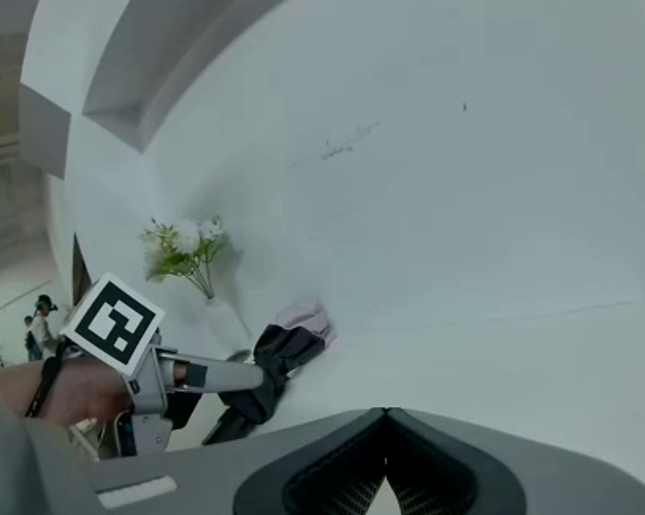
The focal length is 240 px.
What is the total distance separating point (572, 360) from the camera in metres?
0.139

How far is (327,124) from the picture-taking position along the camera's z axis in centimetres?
32.5

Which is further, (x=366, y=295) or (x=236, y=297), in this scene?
(x=236, y=297)

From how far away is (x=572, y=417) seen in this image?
95 millimetres

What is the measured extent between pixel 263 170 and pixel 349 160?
0.515ft

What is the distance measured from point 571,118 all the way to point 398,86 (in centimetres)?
20.7

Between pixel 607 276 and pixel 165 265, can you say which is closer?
pixel 607 276

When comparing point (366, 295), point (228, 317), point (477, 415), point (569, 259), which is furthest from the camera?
point (228, 317)

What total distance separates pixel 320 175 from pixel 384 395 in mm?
304

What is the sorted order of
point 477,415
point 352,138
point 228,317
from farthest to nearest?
point 228,317, point 352,138, point 477,415

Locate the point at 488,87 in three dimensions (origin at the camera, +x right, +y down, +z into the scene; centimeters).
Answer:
(17.2, -20.3, 20.4)

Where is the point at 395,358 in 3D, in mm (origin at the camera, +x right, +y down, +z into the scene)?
(91, 131, 280)

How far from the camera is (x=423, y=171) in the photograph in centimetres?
27.2

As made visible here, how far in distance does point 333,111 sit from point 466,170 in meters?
0.194

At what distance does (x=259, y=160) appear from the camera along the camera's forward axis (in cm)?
40.5

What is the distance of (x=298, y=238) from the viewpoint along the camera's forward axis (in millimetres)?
402

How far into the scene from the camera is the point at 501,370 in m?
0.182

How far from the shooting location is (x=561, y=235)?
19.3 cm

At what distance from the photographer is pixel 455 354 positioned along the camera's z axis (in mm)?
238

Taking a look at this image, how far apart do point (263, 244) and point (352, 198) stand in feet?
0.644

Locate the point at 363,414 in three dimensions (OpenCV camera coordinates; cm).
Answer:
(1.5, 6.8, 8.9)

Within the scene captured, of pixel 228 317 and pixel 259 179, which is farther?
pixel 228 317

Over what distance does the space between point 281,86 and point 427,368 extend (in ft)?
1.475
